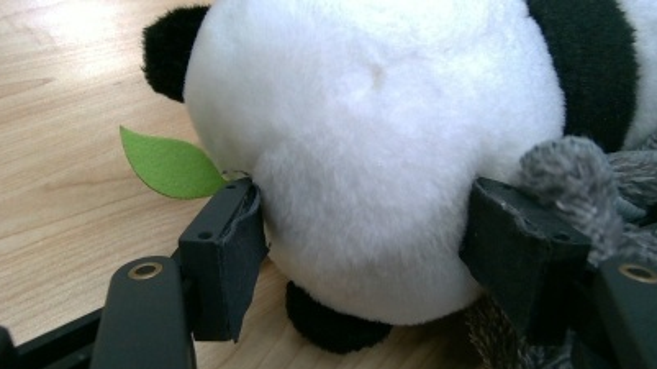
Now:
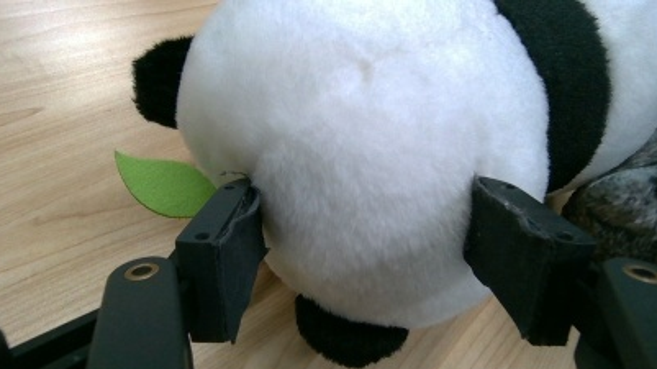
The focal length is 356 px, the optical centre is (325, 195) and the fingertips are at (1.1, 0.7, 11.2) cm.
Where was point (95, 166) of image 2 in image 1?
[105, 136]
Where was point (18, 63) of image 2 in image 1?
[29, 34]
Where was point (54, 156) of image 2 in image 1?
[64, 126]
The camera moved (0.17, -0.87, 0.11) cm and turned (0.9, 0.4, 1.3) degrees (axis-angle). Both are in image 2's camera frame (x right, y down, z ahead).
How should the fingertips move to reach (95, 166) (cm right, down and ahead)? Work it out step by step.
Same point in image 1: (105, 136)
Lens distortion: small
Without the rotation = (105, 136) rotated by (-0.9, -0.4, -1.3) degrees = (101, 147)
Parallax in y = 147 - 166 = -19 px
Pixels from centre = 147 - 195 = -48 px
Depth = (focal length × move down - pixels from centre × move ahead) / parallax = (356 × (-0.87) - (-48) × 0.11) / (-19) = (-309.72 - (-5.28)) / (-19) = -304.44 / (-19) = 16.0 cm
Right of the camera = (x - centre x) × depth / focal length = (95 - 325) × 16.0 / 356 = -10.3 cm
Down from the camera = (y - centre y) × depth / focal length = (166 - 195) × 16.0 / 356 = -1.3 cm
Offset = (right, down, depth) - fingertips = (-10.3, -1.3, 16.0) - (1.1, 0.7, 11.2) = (-11.4, -2.0, 4.8) cm
Would the fingertips close on that exact spot? no
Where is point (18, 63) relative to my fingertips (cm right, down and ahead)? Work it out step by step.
Same point in image 1: (29, 34)
Lens distortion: small
Without the rotation = (29, 34) rotated by (-0.9, -0.4, -1.3) degrees = (23, 47)
Parallax in y = 47 - 63 = -16 px
Pixels from centre = 47 - 195 = -148 px
Depth = (focal length × move down - pixels from centre × move ahead) / parallax = (356 × (-0.87) - (-148) × 0.11) / (-16) = (-309.72 - (-16.28)) / (-16) = -293.44 / (-16) = 18.3 cm
Right of the camera ≈ -15.9 cm
Down from the camera ≈ -6.9 cm
Offset = (right, down, depth) - fingertips = (-15.9, -6.9, 18.3) - (1.1, 0.7, 11.2) = (-17.0, -7.6, 7.1) cm
Would the fingertips close on that exact spot? no
